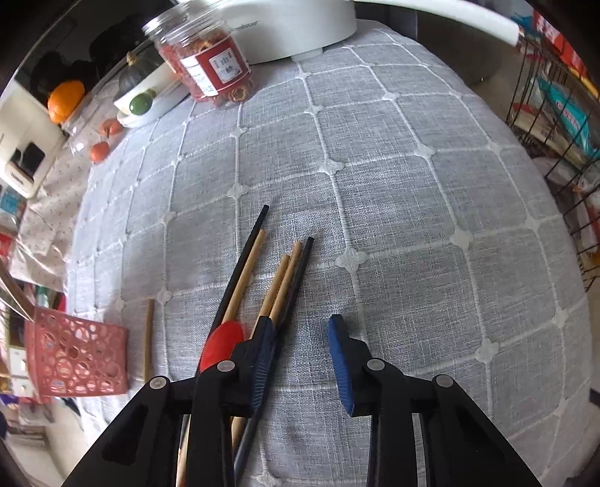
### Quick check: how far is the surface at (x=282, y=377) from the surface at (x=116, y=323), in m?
Roughly 0.177 m.

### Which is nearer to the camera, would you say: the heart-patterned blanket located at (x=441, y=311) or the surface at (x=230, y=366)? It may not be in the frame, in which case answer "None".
None

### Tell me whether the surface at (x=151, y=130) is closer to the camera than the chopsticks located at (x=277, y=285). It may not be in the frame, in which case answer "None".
No.

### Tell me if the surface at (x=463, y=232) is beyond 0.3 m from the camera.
No.

